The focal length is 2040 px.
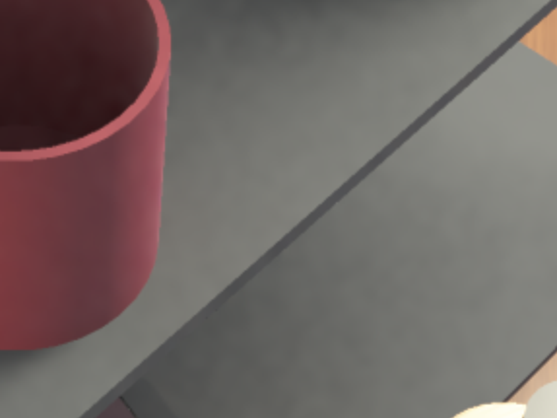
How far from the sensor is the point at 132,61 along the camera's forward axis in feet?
1.808

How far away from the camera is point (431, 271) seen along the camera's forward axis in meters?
0.958

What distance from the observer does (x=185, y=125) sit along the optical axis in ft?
1.991

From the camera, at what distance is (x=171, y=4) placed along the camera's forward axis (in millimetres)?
637

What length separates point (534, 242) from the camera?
97.4cm

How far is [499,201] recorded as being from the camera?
987 millimetres
